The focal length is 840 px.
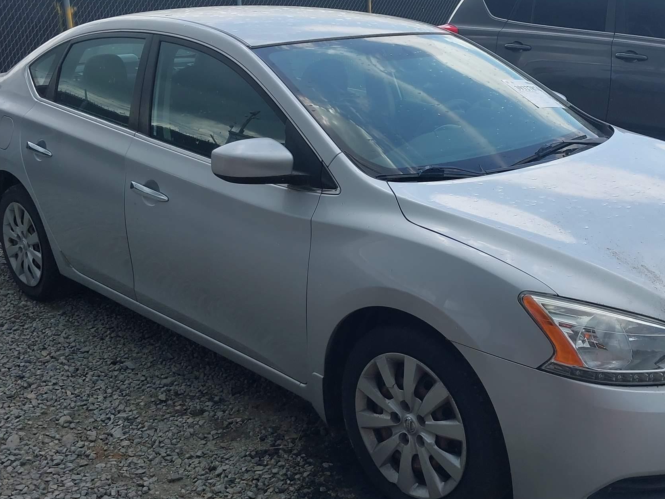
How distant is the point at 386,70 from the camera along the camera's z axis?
3.59 m

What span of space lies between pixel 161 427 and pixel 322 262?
1.18 meters

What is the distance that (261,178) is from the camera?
3030mm

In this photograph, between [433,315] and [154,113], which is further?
[154,113]

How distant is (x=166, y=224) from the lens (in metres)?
3.67

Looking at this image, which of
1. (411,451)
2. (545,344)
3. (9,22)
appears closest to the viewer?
(545,344)

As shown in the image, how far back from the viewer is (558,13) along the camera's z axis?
7.72m

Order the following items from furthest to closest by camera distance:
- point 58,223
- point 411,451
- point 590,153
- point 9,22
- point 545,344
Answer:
point 9,22
point 58,223
point 590,153
point 411,451
point 545,344

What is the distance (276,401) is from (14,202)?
2.06 meters

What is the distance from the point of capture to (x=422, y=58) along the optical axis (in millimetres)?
3805

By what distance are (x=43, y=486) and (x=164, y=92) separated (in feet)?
5.63

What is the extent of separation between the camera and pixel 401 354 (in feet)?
9.04

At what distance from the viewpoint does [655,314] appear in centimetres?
235

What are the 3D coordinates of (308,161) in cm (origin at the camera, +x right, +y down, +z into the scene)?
(-9, -32, 311)

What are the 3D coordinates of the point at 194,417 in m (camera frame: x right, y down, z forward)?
(-0.59, 0.72, 3.72)

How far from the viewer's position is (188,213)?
3.55 metres

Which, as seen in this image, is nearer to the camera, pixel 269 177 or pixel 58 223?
pixel 269 177

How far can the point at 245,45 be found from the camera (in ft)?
11.6

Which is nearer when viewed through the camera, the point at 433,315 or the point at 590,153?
the point at 433,315

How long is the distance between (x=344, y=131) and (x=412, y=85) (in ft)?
1.80

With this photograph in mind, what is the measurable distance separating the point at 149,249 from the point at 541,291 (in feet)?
6.48

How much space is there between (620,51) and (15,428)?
582 cm

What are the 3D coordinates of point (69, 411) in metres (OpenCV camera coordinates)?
(-1.14, 0.71, 3.82)
